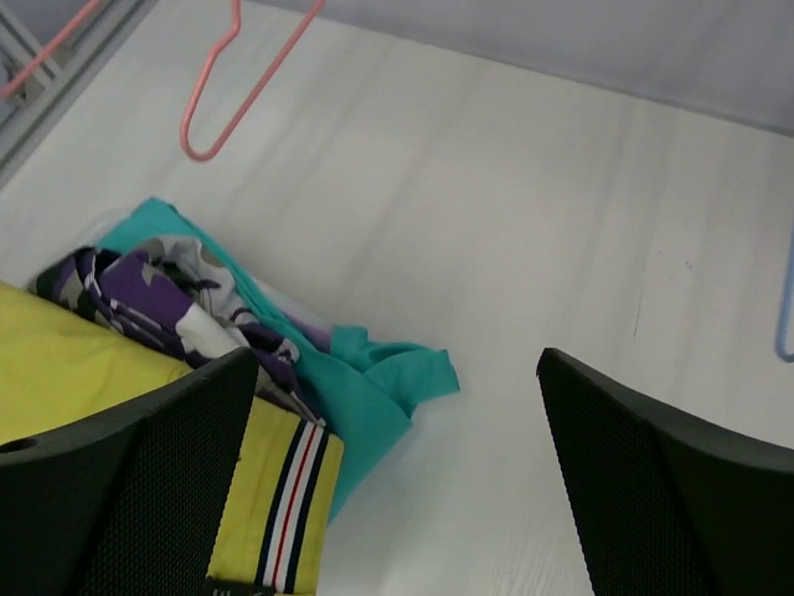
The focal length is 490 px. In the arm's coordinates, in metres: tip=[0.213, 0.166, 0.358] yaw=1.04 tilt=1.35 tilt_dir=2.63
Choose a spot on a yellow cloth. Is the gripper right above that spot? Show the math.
Yellow cloth: at (67, 369)
Spot straight below the gripper: (428, 481)
Offset right in the picture ≈ -0.219 m
Offset up in the picture ≈ 0.044 m
Picture right, in the arm's axes = (cos(yaw), sin(yaw)) = (cos(1.04), sin(1.04)) = (0.506, 0.862)
Picture up, in the arm's axes = (-sin(yaw), cos(yaw)) = (-0.862, 0.506)
Move = offset right × picture right + offset up × picture up = -0.219 × (0.506, 0.862) + 0.044 × (-0.862, 0.506) = (-0.149, -0.167) m
Target = tip + move = (0.213, 0.166) + (-0.149, -0.167) = (0.064, -0.001) m
Length of the move = √((-0.149)² + (-0.167)²) = 0.224 m
Lined up (within 0.02 m)? 0.224 ≥ 0.02, so no
